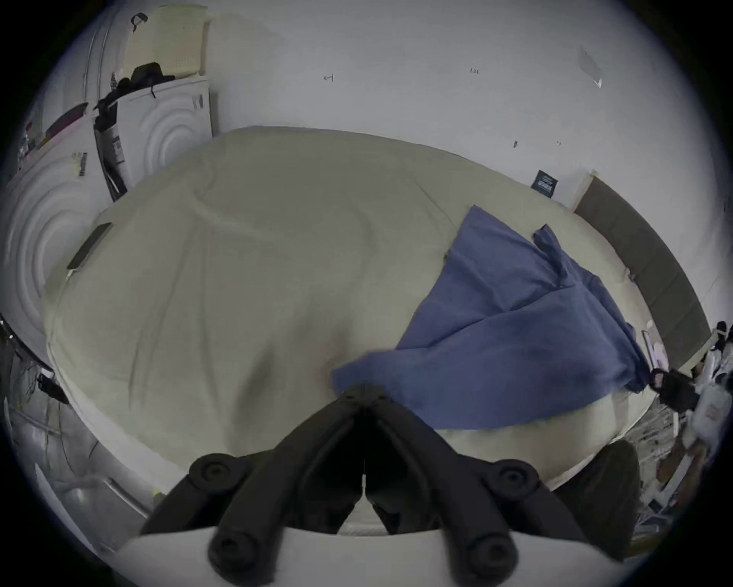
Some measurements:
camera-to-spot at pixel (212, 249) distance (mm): 221
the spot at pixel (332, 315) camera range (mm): 194
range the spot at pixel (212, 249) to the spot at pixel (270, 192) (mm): 154
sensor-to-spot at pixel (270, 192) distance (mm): 318
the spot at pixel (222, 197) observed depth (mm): 296
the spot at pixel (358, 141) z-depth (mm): 665
